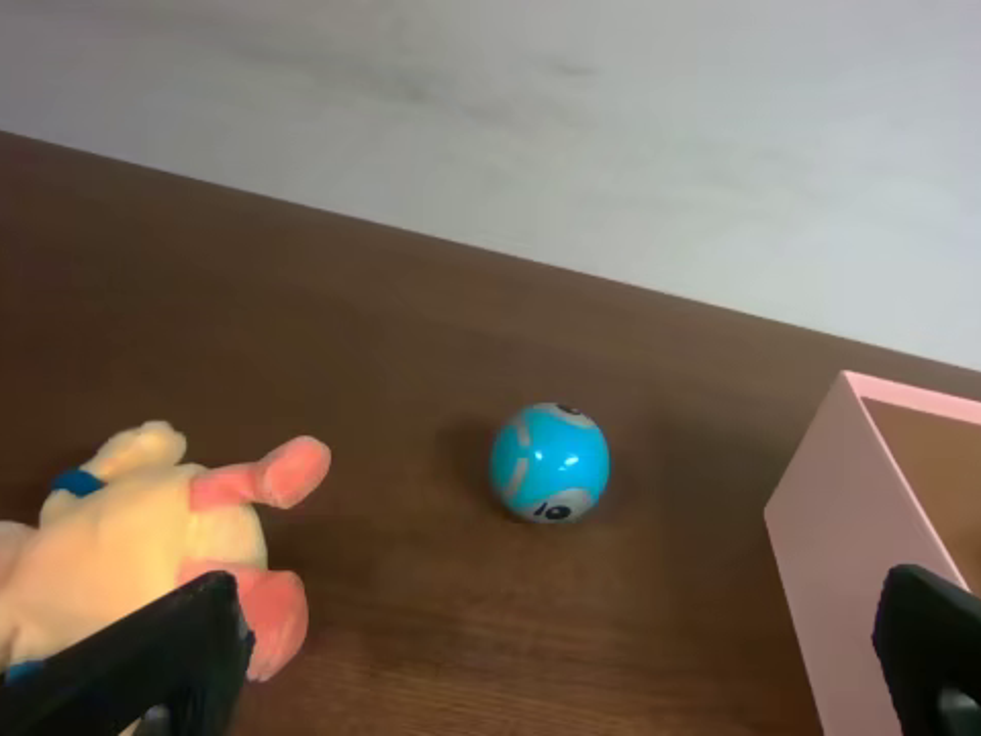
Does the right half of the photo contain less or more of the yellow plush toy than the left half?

Less.

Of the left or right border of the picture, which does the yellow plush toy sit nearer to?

Left.

